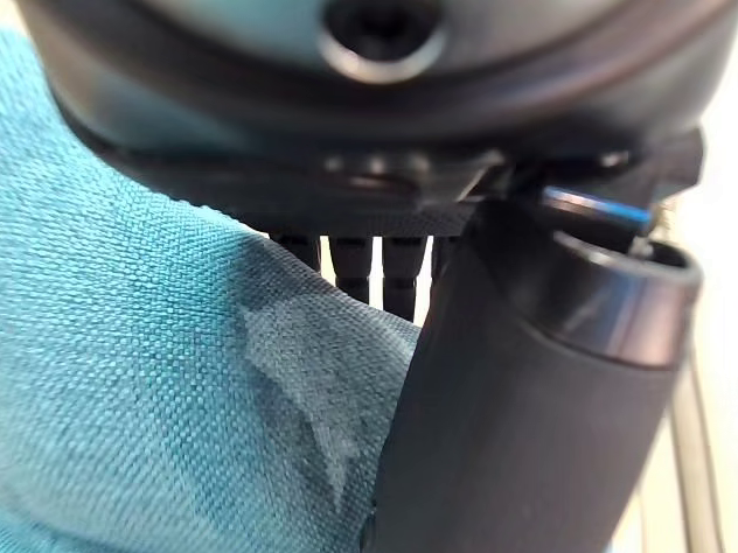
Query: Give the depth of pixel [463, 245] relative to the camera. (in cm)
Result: 6.5 cm.
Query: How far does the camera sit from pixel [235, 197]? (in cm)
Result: 6.3 cm.
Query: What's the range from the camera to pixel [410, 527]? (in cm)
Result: 6.8 cm.
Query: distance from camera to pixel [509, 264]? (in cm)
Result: 5.4 cm.
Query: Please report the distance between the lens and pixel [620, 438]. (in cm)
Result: 5.0 cm.
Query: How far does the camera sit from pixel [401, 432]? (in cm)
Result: 7.1 cm.
